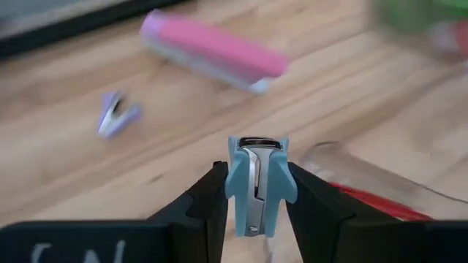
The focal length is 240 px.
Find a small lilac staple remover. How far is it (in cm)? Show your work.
Location: (117, 117)
Opposite edges: (101, 113), (135, 118)
Apparent size = √((135 − 101)² + (118 − 113)²) = 34 px
Physical size ≈ 3.9 cm
Distance = focal length × physical size / apparent size = 240 × 3.9 / 34 = 27.5 cm
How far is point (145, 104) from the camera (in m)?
0.304
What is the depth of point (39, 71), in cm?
28.4
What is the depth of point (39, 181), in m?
0.275
